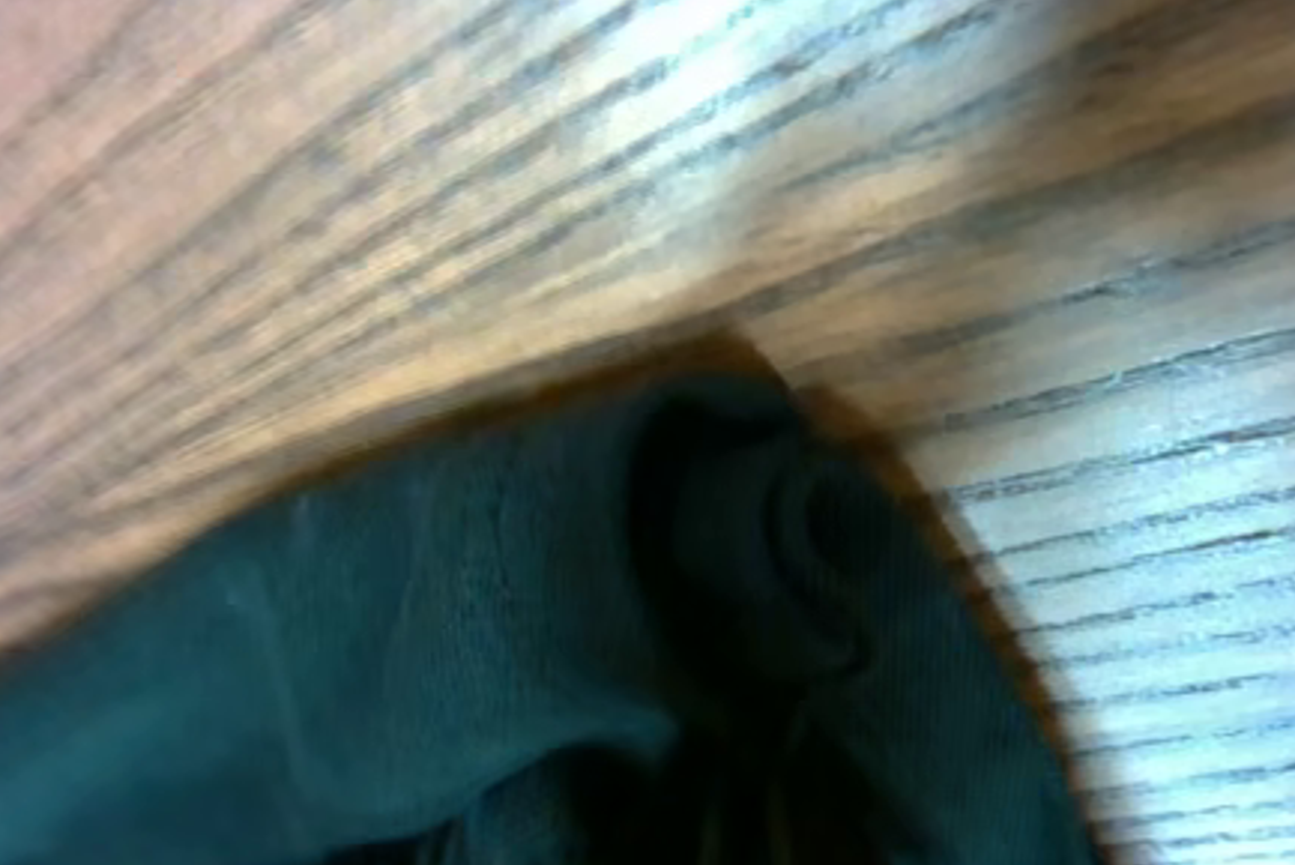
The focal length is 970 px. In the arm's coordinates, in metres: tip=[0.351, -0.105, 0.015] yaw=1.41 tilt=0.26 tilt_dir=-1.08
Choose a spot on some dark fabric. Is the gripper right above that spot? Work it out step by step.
Dark fabric: at (542, 695)
Where the gripper would land: (764, 685)
Gap right in the picture ≈ -0.023 m
Gap up in the picture ≈ -0.003 m
Picture right, in the arm's axes = (cos(yaw), sin(yaw)) = (cos(1.41), sin(1.41)) = (0.160, 0.987)
Picture up, in the arm's axes = (-sin(yaw), cos(yaw)) = (-0.987, 0.160)
Move = gap right × picture right + gap up × picture up = -0.023 × (0.160, 0.987) + (-0.003) × (-0.987, 0.160) = (-0.001, -0.023) m
Goal = tip + move = (0.351, -0.105) + (-0.001, -0.023) = (0.350, -0.128) m
Length of the move = √((-0.001)² + (-0.023)²) = 0.023 m
Lined up (within 0.02 m)? 0.023 ≥ 0.02, so no
